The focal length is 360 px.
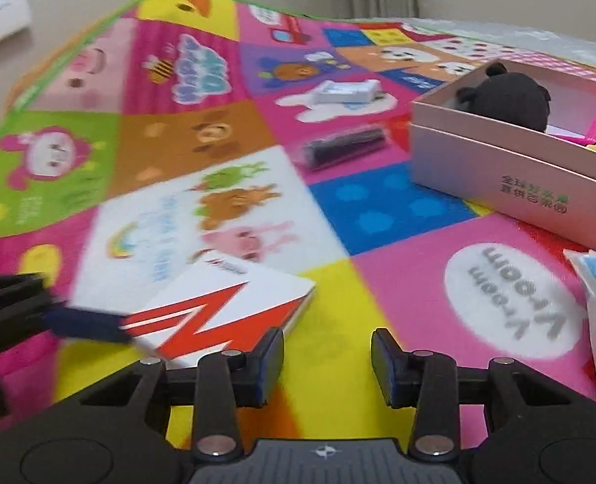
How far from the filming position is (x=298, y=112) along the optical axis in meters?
0.438

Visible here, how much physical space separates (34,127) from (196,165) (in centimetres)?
26.3

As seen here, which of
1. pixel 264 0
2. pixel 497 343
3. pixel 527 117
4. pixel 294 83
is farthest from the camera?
pixel 264 0

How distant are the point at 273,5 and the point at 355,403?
1650 mm

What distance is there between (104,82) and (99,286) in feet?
1.211

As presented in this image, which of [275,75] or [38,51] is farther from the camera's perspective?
[38,51]

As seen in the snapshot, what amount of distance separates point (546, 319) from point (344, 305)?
0.357ft

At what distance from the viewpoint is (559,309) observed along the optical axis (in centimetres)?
15.6

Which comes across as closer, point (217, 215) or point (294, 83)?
point (217, 215)

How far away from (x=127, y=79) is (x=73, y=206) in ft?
0.765

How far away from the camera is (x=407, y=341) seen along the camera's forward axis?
16.7 cm

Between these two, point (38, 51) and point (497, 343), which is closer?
point (497, 343)

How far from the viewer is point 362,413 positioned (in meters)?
0.142

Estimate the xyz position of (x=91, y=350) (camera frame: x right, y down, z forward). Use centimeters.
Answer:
(-12.9, 6.6, 19.6)

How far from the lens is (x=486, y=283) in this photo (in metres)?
0.183

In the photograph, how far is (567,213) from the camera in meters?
0.187

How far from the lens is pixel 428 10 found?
5.650 feet

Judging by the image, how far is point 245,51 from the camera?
0.611 m

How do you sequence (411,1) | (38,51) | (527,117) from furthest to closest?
(411,1), (38,51), (527,117)

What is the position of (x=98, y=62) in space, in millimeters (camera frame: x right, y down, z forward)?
(-308, -270, 450)

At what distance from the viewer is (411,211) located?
25.0 cm

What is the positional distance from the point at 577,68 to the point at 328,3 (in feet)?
5.837

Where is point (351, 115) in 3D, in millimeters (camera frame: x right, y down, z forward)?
(60, -146, 402)
